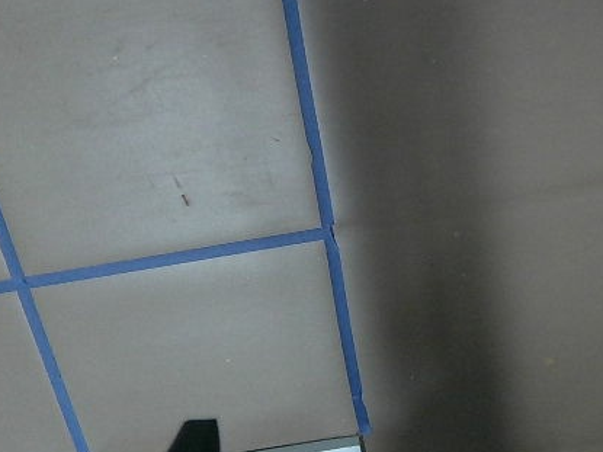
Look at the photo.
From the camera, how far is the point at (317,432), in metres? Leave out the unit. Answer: 0.582
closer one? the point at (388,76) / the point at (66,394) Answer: point at (388,76)
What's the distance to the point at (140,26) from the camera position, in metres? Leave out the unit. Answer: 0.462
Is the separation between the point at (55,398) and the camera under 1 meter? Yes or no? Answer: Yes.
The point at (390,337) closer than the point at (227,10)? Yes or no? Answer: No.
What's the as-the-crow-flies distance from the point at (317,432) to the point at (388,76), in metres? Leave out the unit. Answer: 0.305
